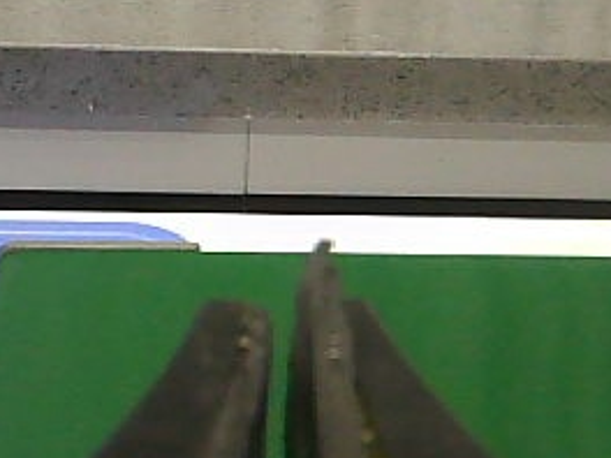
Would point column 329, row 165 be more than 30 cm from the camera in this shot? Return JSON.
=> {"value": true}
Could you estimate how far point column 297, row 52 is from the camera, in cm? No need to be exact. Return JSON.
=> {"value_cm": 60}
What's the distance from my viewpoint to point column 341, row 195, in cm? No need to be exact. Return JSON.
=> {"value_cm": 64}
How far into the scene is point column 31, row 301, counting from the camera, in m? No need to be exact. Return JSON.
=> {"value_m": 0.41}
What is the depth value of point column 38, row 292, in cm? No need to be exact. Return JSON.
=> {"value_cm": 41}
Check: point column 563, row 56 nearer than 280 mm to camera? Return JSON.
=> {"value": false}
